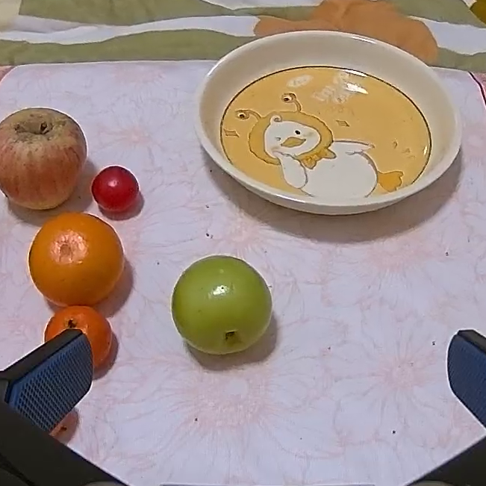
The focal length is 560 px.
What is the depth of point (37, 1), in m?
0.90
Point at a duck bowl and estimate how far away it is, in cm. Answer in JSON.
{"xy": [330, 122], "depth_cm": 43.5}
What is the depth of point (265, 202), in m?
0.39
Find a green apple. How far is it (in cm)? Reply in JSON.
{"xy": [222, 298], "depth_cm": 28.8}
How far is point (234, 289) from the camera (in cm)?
28.9
